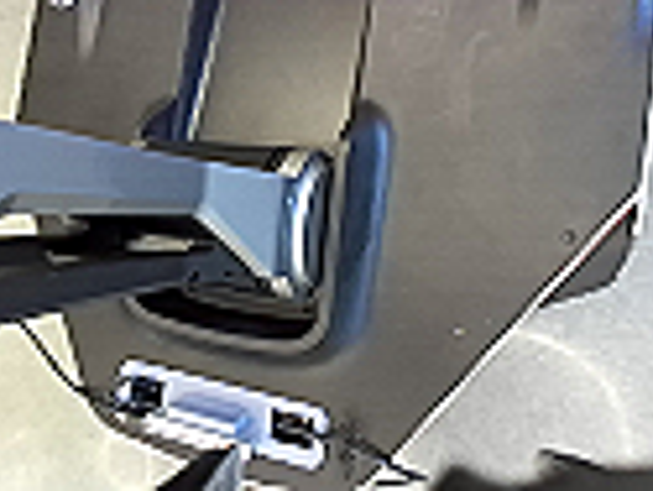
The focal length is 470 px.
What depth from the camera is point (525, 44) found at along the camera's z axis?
1.239 ft

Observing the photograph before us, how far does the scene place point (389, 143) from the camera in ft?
1.29

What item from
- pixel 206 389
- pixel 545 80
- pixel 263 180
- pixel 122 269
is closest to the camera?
pixel 122 269

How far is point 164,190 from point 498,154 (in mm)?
261

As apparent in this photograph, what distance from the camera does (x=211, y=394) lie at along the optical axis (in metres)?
0.45

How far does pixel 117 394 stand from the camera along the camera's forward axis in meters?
0.48

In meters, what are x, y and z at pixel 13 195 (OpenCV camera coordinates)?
(-0.118, -0.019, 0.176)

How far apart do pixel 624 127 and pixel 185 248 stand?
33.4 centimetres

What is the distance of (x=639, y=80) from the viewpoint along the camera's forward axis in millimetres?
352

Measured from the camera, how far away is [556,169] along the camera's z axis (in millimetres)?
364

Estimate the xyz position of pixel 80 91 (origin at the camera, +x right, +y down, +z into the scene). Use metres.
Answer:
(-0.273, -0.172, 0.522)

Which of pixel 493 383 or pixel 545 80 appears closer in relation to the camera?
pixel 545 80

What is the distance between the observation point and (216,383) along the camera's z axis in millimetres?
443

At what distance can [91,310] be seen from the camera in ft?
1.66

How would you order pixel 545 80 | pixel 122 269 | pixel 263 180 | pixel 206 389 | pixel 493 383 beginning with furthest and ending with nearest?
pixel 493 383 > pixel 206 389 > pixel 545 80 > pixel 263 180 > pixel 122 269

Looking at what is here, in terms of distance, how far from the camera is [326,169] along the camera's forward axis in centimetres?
36.8

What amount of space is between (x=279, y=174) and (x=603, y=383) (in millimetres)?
537

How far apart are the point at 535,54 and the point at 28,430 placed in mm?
1103

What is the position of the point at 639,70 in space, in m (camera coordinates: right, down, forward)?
(0.233, -0.131, 0.352)

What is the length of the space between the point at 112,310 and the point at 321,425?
0.25 meters

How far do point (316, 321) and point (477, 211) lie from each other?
16.2 cm

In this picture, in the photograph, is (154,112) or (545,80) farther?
(154,112)

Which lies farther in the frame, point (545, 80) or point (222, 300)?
point (222, 300)
